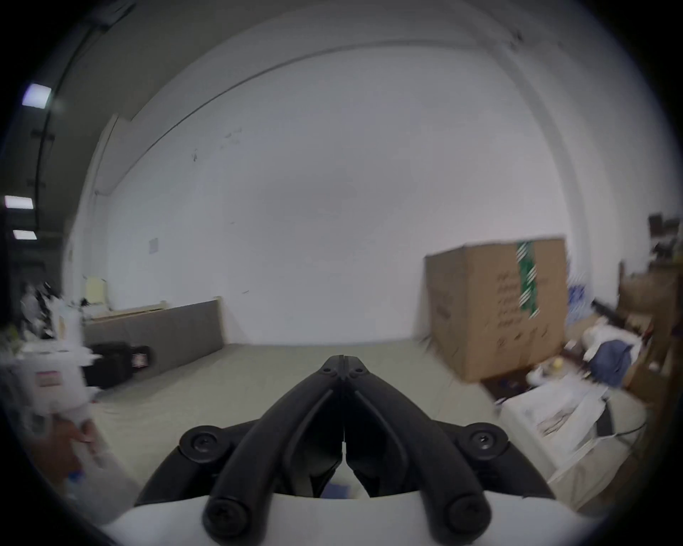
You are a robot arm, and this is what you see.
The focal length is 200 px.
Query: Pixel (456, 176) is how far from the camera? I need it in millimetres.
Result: ~1119 millimetres
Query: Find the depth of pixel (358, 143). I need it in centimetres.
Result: ~123.4 centimetres
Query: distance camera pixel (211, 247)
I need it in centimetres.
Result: ~146.3 centimetres
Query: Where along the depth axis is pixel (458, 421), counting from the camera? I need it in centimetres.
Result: ~41.0 centimetres
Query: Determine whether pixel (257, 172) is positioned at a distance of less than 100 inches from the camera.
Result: Yes
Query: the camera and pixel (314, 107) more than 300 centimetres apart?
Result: No
